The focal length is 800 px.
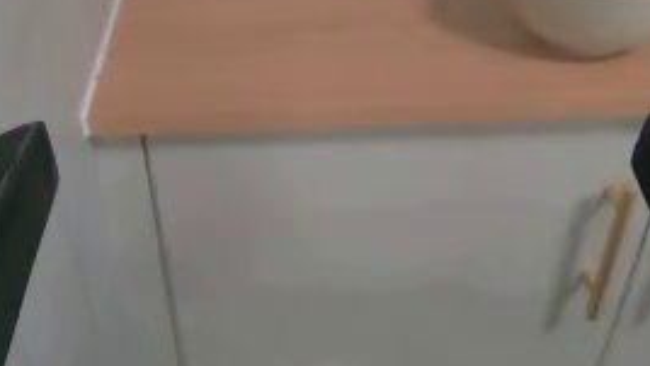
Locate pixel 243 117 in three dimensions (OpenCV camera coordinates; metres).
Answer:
(-0.053, -0.042, 0.503)

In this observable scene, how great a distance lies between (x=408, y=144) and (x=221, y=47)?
0.494ft

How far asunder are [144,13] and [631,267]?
44.2cm

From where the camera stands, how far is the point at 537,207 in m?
0.59

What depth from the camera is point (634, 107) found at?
0.54m

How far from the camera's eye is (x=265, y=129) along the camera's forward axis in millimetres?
511

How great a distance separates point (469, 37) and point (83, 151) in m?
0.29

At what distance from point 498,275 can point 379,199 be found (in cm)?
13.6

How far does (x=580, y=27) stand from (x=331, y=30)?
0.18 metres

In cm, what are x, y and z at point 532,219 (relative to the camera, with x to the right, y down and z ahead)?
(15.4, 2.7, 60.2)

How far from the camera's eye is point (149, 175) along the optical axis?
53.9 centimetres

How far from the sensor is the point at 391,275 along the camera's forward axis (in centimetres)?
63.0

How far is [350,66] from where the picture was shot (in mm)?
548

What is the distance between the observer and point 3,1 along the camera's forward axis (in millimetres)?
371

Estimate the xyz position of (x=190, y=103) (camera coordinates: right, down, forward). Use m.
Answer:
(-0.087, -0.051, 0.504)

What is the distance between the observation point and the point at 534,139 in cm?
55.0

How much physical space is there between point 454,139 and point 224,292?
0.725 ft

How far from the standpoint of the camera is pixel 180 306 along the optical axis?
0.63 metres
